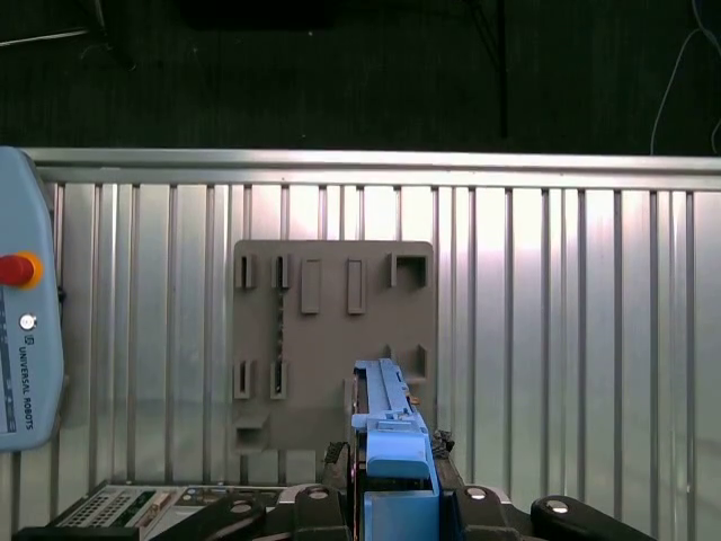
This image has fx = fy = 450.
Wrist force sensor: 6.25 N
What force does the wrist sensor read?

The wrist force sensor reads 6.25 N.

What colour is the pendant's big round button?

The big round button is red.

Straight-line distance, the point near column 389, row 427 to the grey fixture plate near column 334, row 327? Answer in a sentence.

The distance of the point near column 389, row 427 from the grey fixture plate near column 334, row 327 is about 31.8 cm.

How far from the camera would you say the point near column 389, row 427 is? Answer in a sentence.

The camera's distance to the point near column 389, row 427 comes out to 14.2 cm.

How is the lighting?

The metal table is brightly lit with shiny reflections, while the area beyond it is very dark.

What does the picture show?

A robot gripper holds a blue part above a grey plate with raised slots on a ribbed metal table, with a Universal Robots teach pendant at the left and electronics at the bottom.

